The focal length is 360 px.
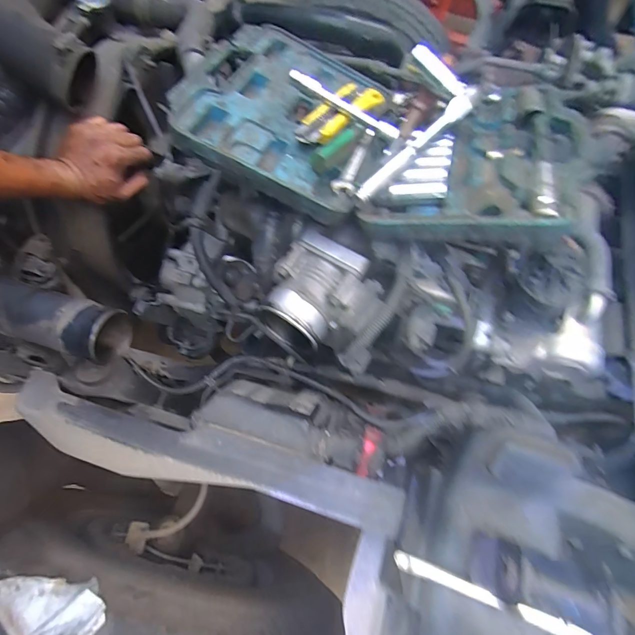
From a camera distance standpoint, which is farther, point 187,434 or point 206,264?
point 206,264

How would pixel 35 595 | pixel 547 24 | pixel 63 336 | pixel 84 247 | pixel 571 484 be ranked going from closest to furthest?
1. pixel 63 336
2. pixel 35 595
3. pixel 571 484
4. pixel 84 247
5. pixel 547 24

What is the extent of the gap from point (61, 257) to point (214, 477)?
48.0 centimetres

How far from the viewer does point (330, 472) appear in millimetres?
348

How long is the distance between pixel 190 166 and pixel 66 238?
0.758 feet

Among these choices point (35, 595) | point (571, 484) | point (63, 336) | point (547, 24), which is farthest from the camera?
point (547, 24)

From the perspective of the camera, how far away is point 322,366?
1.612 ft

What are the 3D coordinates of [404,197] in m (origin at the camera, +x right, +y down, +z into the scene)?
(0.083, -0.115, 0.346)

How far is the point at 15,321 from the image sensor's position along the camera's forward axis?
0.377m

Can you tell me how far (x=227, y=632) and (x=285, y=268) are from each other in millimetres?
446

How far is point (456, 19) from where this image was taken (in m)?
1.572

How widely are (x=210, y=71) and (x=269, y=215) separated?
152 millimetres

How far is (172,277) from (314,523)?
73.9 centimetres

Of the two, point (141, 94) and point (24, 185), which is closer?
point (24, 185)

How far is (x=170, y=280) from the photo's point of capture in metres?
0.584

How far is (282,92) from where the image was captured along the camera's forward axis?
391mm

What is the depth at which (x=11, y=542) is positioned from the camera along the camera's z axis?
0.472m

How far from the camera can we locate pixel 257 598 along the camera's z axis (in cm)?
51.4

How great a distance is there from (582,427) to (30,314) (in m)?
1.071

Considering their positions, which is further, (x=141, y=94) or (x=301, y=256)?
(x=141, y=94)

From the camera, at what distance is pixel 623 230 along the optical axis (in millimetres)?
706

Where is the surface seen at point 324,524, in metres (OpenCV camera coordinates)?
(0.019, 0.546, 0.954)

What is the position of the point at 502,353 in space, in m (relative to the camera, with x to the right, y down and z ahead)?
(0.216, 0.042, 0.424)
